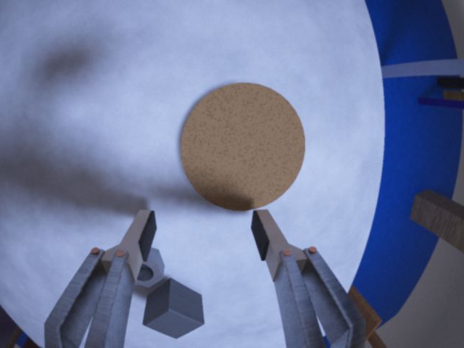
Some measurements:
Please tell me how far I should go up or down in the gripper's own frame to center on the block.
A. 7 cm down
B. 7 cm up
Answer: A
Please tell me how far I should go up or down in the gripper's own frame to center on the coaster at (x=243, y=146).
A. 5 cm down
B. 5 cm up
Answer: B
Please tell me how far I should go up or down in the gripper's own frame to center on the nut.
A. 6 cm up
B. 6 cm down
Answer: B
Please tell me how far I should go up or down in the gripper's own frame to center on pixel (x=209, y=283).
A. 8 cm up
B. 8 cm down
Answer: B
